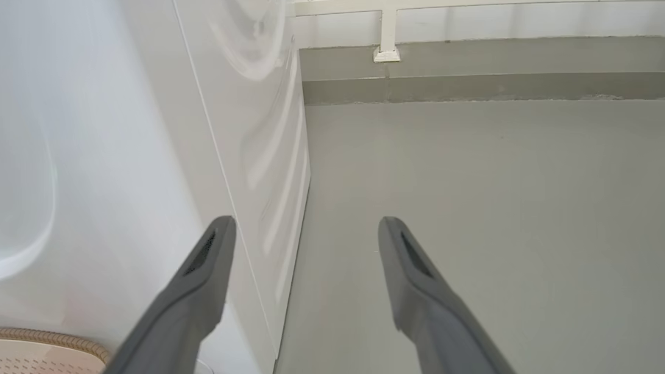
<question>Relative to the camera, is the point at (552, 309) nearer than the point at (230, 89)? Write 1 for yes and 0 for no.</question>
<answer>0</answer>
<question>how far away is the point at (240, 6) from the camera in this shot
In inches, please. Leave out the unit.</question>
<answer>12.3</answer>
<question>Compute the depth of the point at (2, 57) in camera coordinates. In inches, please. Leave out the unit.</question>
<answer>7.2</answer>
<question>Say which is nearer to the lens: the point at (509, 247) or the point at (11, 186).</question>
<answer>point at (11, 186)</answer>
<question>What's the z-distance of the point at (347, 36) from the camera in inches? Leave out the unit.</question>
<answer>46.7</answer>
